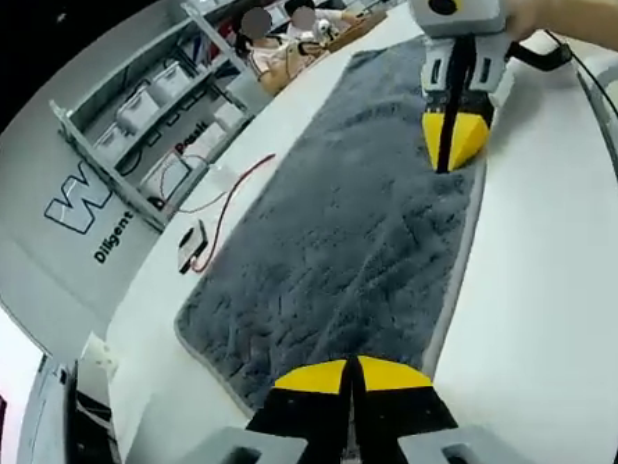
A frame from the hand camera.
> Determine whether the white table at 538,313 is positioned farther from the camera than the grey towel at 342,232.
no
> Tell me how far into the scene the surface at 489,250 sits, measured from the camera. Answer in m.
0.144 metres
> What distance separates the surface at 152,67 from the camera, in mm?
2344 millimetres
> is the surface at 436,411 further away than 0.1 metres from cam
no
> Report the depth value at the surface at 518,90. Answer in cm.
20.3 centimetres
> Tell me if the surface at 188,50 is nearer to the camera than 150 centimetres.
no
